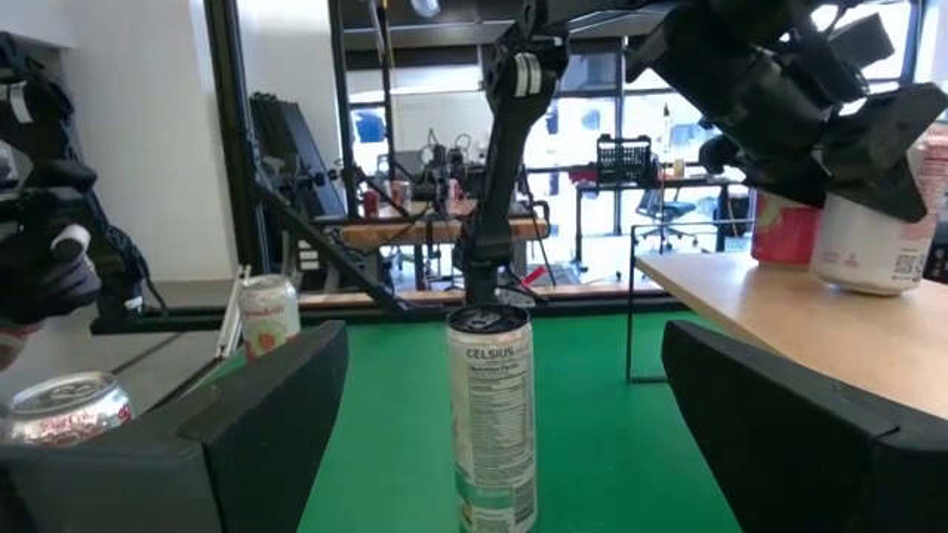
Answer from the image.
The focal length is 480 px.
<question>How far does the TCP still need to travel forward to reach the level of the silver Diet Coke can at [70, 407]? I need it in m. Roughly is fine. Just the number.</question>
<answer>0.16</answer>
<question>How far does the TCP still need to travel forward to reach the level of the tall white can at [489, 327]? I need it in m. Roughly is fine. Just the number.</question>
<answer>0.15</answer>
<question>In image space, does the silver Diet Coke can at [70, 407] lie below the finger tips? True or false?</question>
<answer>True</answer>
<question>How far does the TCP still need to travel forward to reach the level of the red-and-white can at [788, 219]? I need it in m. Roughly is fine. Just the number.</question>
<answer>0.32</answer>
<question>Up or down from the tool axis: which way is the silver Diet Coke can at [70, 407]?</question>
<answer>down</answer>
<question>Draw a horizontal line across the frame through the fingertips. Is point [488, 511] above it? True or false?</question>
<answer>False</answer>
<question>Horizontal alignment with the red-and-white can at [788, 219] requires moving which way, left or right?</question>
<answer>right</answer>
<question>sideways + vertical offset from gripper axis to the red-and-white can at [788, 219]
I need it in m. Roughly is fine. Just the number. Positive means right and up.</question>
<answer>0.27, -0.06</answer>
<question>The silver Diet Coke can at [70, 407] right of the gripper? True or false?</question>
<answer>False</answer>
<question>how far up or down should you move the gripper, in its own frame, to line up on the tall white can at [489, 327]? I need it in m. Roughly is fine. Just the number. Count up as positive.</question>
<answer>-0.07</answer>
